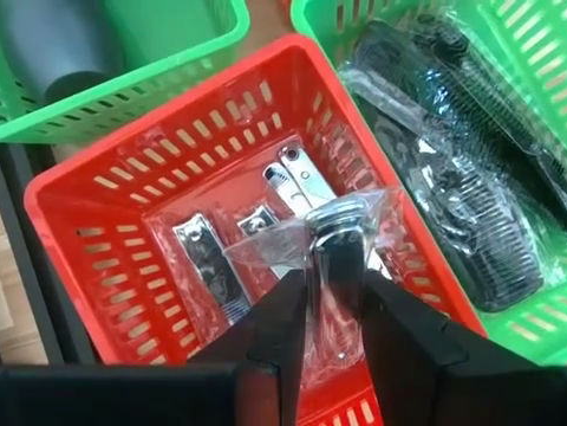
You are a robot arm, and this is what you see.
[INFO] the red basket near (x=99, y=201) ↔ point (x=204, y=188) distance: 4.5 cm.
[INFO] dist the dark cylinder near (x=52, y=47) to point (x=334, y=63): 11.1 cm.
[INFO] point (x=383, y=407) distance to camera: 8.2 cm.
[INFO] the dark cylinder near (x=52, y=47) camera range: 15.2 cm.
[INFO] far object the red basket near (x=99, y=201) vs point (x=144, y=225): Point (x=144, y=225).
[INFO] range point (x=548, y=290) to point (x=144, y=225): 17.9 cm.
